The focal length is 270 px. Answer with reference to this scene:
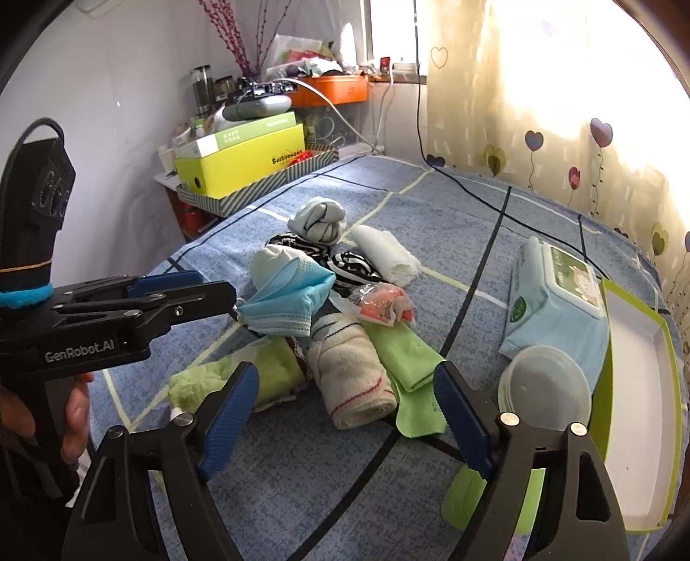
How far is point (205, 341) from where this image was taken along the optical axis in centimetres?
22.3

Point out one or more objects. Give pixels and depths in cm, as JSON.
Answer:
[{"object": "mask", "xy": [285, 302], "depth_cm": 16.8}, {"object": "yellow box", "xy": [242, 168], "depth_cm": 45.9}, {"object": "rolled cream towel", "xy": [354, 379], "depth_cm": 15.0}, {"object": "green cloth", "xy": [410, 362], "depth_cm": 18.4}]

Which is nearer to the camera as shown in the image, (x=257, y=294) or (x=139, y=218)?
(x=257, y=294)

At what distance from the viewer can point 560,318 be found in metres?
0.15

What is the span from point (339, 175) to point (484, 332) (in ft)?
1.30

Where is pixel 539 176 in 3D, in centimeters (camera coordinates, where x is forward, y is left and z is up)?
(40.8, -41.4, 24.8)

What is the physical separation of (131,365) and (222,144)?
40.5 centimetres

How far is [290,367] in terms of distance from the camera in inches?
6.73

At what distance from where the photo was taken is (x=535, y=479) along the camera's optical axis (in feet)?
0.27

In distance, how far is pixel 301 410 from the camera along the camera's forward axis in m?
0.18

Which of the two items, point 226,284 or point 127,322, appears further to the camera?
point 226,284

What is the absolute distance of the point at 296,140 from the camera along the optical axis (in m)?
0.54

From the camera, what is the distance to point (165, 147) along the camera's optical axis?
729mm

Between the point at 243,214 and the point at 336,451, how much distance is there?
36.0cm

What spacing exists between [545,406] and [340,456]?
133 mm

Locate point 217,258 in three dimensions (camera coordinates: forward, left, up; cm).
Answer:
(30.6, 15.9, 4.4)

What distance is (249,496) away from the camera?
13.0cm

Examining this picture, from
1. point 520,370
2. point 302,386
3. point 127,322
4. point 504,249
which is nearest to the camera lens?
point 127,322
